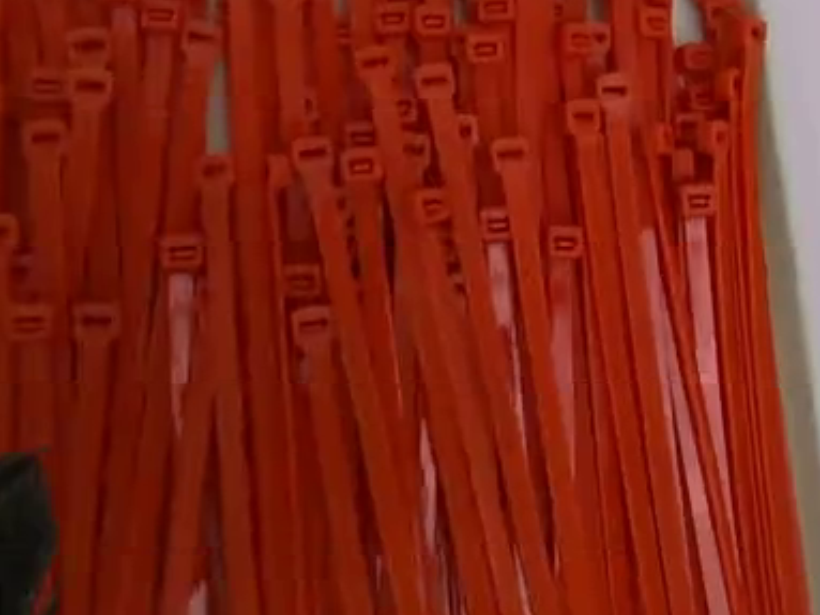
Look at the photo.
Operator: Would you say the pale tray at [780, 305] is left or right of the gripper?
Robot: Right, that's it.
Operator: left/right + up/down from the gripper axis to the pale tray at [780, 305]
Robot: The gripper should go 3.3 in right and 2.0 in down.
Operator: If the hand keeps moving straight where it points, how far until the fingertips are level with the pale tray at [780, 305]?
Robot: About 4.4 in, forward only.
